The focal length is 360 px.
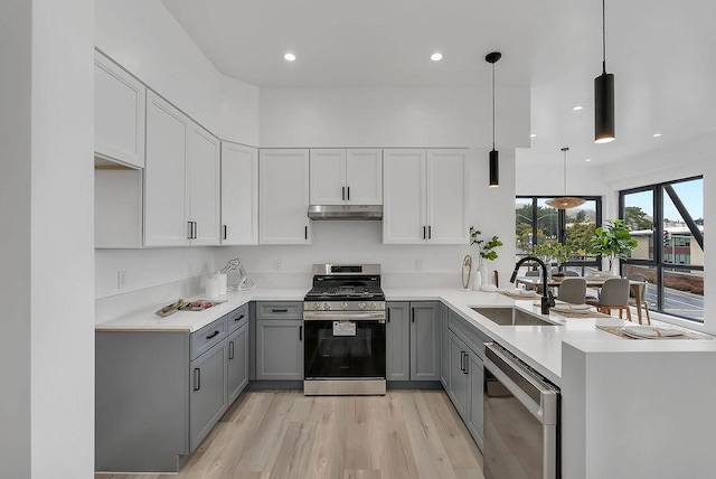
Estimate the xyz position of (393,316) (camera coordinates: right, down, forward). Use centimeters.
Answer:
(33, 71, 332)

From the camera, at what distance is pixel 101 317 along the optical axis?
2.20m

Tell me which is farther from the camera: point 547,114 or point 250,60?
point 547,114

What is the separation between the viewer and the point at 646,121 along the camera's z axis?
4551mm

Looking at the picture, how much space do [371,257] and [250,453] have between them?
2135mm

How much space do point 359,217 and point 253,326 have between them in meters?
1.43

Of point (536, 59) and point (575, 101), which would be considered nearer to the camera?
point (536, 59)

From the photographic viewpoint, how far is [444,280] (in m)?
3.87

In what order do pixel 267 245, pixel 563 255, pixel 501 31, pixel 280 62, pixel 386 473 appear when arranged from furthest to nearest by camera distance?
pixel 563 255 > pixel 267 245 > pixel 280 62 > pixel 501 31 > pixel 386 473

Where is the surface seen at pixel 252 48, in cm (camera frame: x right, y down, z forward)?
(-86, -156, 294)

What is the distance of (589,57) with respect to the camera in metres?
2.98

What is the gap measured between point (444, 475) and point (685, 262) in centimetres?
626

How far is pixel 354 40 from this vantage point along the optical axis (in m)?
2.81

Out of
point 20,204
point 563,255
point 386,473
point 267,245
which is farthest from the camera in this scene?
point 563,255

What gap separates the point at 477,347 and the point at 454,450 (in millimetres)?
723

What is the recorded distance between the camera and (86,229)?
97cm

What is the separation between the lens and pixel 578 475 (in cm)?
119

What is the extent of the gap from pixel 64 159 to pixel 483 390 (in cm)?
212

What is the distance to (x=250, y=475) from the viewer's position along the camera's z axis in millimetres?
2143

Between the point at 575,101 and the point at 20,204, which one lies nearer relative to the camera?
the point at 20,204

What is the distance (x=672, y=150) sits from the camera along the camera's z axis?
572cm

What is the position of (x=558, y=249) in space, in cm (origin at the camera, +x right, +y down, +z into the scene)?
(293, 14, 524)

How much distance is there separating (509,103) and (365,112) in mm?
1487
